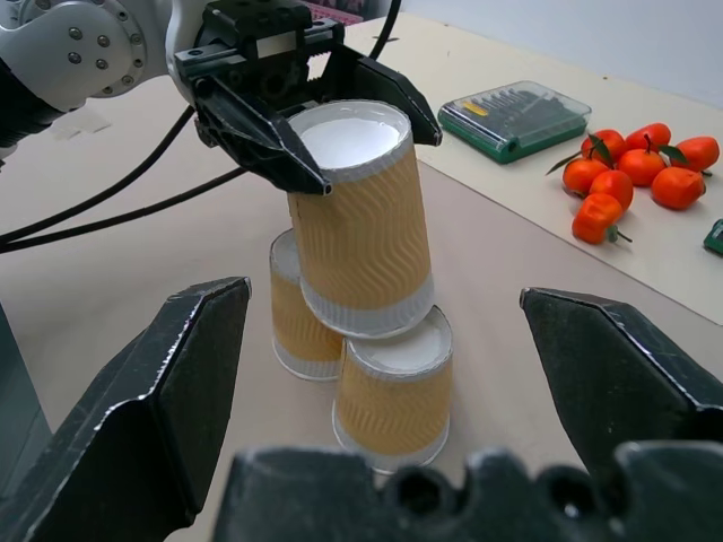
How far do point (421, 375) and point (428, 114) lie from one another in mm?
116

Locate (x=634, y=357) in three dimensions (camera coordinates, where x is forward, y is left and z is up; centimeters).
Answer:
(6.6, -4.2, -1.3)

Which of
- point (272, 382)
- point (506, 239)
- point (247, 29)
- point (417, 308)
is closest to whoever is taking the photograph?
point (247, 29)

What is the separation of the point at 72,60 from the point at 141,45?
34 mm

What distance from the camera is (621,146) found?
45.7cm

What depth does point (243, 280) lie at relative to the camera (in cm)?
10.2

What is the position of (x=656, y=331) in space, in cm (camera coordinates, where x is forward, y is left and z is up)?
(6.9, -4.7, -1.0)

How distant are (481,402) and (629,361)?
0.222 metres

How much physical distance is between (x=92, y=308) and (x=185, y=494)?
0.315 m

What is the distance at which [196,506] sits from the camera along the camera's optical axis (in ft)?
0.219

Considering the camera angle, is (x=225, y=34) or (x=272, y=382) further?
(x=272, y=382)

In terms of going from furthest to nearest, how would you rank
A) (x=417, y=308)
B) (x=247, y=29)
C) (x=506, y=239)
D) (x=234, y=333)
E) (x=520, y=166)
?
(x=520, y=166) → (x=506, y=239) → (x=417, y=308) → (x=247, y=29) → (x=234, y=333)

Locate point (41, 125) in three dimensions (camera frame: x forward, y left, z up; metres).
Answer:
(0.243, 0.173, 0.079)

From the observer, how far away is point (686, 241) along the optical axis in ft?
1.296

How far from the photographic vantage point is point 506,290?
35.2 cm

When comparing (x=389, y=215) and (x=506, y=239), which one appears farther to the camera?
(x=506, y=239)

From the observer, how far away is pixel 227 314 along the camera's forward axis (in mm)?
86

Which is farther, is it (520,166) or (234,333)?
(520,166)

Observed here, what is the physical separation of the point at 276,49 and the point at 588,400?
17.3cm

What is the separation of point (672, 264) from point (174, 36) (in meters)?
0.402

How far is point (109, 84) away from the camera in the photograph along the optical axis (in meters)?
0.237

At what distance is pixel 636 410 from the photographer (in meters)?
0.066

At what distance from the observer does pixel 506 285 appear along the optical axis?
357 mm
